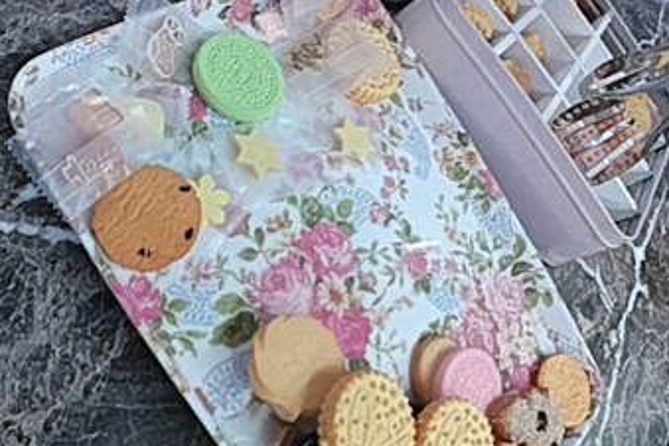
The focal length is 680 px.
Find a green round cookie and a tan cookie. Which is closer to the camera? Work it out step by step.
Green round cookie: at (237, 74), depth ≈ 28.6 cm
Tan cookie: at (145, 222), depth ≈ 24.7 cm
Compare the depths: 24.7 < 28.6
Closer to the camera: tan cookie
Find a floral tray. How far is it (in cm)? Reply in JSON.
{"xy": [399, 247], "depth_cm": 32.5}
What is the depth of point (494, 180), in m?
0.359
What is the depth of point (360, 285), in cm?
30.6
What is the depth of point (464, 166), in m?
0.360
